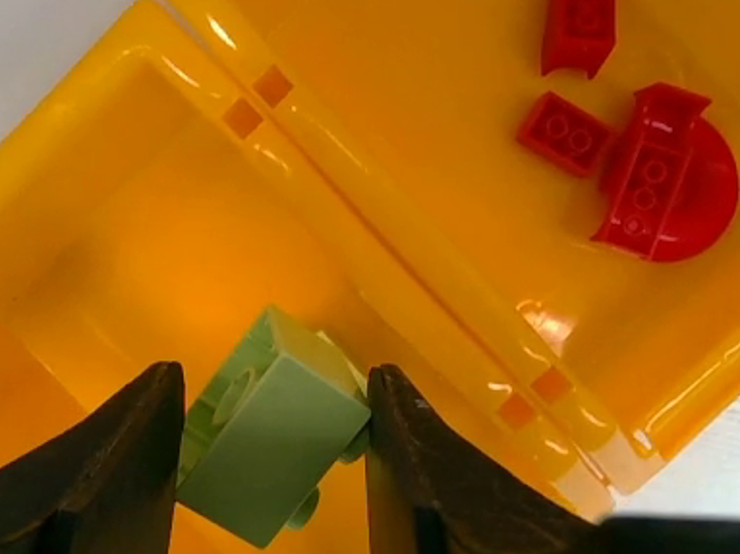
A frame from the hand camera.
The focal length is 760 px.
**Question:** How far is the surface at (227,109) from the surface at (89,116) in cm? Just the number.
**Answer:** 3.1

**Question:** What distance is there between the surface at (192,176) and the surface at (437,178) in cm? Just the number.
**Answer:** 7.7

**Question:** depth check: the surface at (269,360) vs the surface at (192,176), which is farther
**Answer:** surface at (192,176)

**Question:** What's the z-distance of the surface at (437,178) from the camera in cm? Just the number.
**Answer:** 23.9

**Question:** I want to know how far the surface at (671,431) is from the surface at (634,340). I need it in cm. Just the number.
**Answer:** 3.8

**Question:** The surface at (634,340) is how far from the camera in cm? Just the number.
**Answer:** 23.7

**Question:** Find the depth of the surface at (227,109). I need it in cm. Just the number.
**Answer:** 16.3

